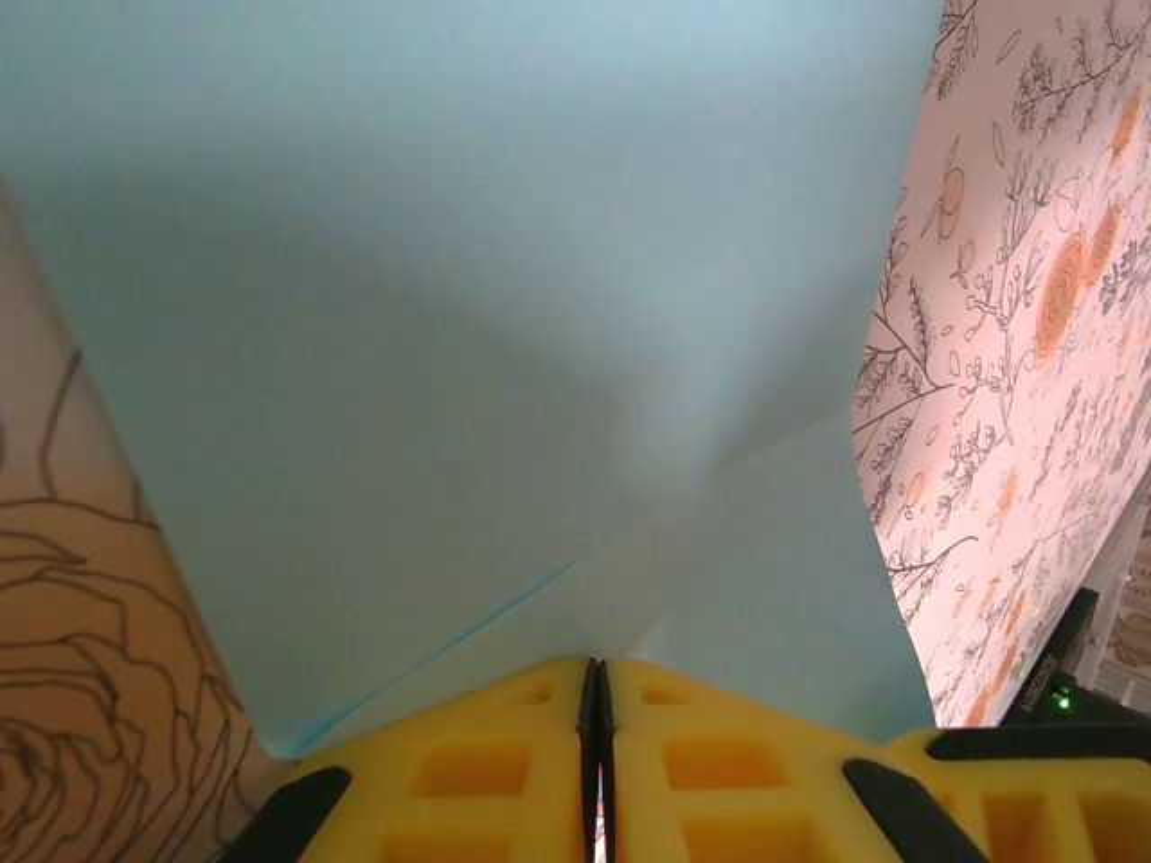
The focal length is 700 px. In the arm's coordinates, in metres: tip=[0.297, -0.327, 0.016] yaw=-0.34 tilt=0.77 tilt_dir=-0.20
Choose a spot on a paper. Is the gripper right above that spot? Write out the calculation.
Paper: at (434, 286)
Going straight down, the gripper lands at: (584, 681)
Offset right in the picture: about -0.019 m
Offset up in the picture: about 0.056 m
Picture right, in the arm's axes = (cos(yaw), sin(yaw)) = (cos(-0.34), sin(-0.34)) = (0.943, -0.333)
Picture up, in the arm's axes = (-sin(yaw), cos(yaw)) = (0.333, 0.943)
Move = offset right * picture right + offset up * picture up = -0.019 * (0.943, -0.333) + 0.056 * (0.333, 0.943) = (0.001, 0.059) m
New position = tip + move = (0.297, -0.327) + (0.001, 0.059) = (0.298, -0.268) m
Length of the move = sqrt(0.001^2 + 0.059^2) = 0.059 m
Lined up (within 0.02 m)? 0.059 >= 0.02, so no
